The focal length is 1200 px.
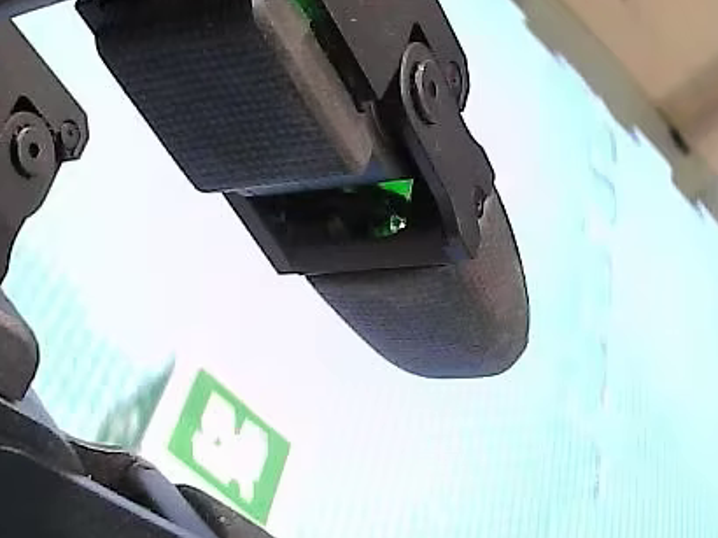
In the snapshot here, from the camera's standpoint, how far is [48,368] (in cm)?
24.8

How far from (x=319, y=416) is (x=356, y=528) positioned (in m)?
0.033

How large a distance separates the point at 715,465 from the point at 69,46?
0.981 feet

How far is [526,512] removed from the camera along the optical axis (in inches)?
13.68

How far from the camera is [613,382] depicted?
0.426 m

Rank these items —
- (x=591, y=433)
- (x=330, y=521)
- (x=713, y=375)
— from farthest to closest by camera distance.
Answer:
(x=713, y=375)
(x=591, y=433)
(x=330, y=521)

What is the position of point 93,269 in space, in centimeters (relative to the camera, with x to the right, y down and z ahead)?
(-6.4, 0.0, 27.9)

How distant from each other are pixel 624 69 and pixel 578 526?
3081mm

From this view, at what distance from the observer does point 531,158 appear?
1.561ft

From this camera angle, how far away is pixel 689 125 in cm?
334.2

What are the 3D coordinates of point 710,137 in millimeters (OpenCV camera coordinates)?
(1040, -393, 3328)

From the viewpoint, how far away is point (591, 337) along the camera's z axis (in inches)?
17.05

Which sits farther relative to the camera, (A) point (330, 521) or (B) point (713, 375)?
(B) point (713, 375)

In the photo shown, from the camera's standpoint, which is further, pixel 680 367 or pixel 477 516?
pixel 680 367

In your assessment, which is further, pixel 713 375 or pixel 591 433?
pixel 713 375

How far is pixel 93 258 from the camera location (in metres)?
0.281

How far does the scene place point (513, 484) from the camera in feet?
1.150

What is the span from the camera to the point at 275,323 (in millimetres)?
318

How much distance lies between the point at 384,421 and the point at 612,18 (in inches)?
120.73

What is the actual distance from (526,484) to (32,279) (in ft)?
0.556

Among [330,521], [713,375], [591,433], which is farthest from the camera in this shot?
[713,375]

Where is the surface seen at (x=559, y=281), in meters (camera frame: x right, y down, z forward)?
(0.075, 0.004, 0.438)

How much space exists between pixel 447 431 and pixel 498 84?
0.654 ft
